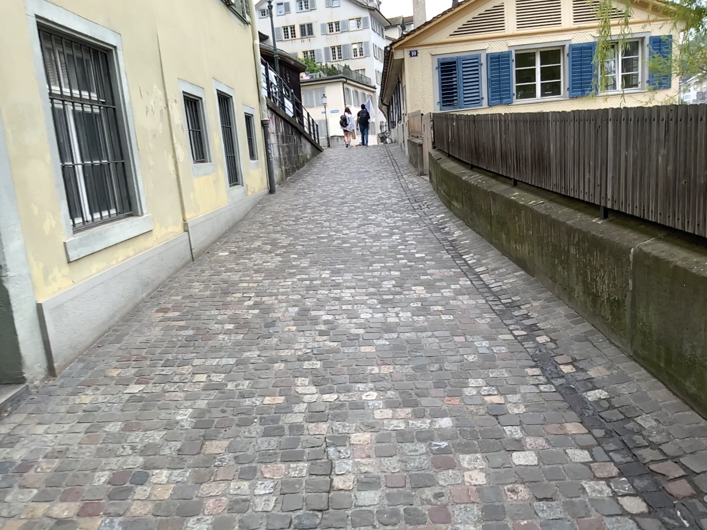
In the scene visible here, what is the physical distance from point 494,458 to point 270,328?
2.01m

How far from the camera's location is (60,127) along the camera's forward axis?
406cm

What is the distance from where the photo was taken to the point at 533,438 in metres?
2.57

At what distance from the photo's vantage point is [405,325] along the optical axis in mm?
3994

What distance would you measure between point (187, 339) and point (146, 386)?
692 millimetres

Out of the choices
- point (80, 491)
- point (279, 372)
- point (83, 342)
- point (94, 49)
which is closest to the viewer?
point (80, 491)

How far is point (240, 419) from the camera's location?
2.86m

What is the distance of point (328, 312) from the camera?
4.34 m

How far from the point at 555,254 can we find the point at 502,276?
85cm

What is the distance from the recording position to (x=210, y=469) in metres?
2.46

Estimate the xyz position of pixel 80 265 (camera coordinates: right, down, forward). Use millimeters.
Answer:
(-1750, -2, 3852)

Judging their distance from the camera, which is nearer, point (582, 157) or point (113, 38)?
point (582, 157)

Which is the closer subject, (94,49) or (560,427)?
(560,427)

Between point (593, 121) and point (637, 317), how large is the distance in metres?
1.26

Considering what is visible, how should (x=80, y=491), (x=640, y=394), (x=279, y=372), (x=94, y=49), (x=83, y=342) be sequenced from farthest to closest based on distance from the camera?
(x=94, y=49) → (x=83, y=342) → (x=279, y=372) → (x=640, y=394) → (x=80, y=491)

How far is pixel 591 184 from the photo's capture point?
12.2 ft

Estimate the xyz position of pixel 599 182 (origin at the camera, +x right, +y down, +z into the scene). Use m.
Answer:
(1.54, -0.51, 3.60)

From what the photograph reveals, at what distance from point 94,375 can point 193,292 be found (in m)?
1.62

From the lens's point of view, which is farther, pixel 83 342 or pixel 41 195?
pixel 83 342

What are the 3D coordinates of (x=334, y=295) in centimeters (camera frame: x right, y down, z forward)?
(-11, 24, 475)

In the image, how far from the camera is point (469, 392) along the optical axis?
3016 mm

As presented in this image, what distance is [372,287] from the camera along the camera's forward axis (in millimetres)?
4918

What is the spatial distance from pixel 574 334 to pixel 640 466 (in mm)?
1349
